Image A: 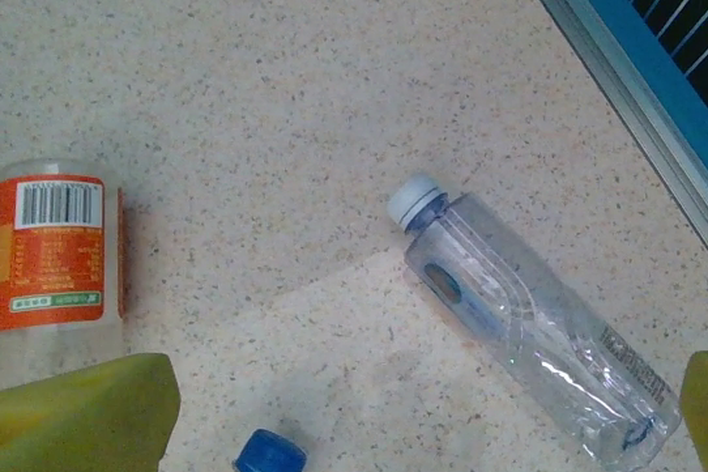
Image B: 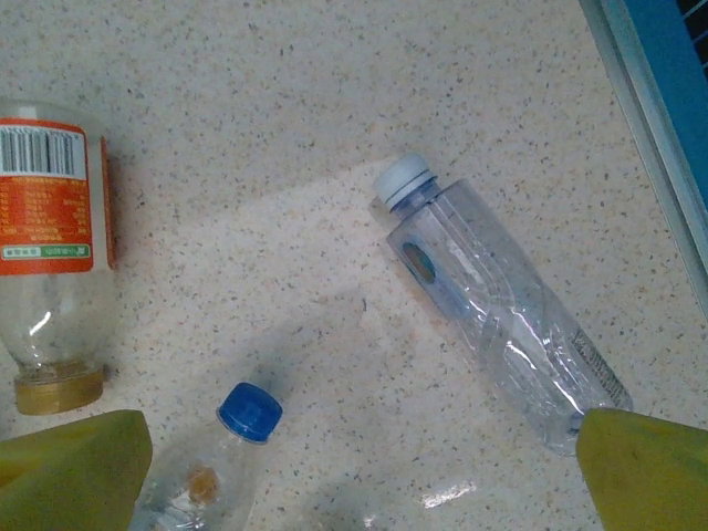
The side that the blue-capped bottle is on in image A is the right.
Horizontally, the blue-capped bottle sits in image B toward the left.
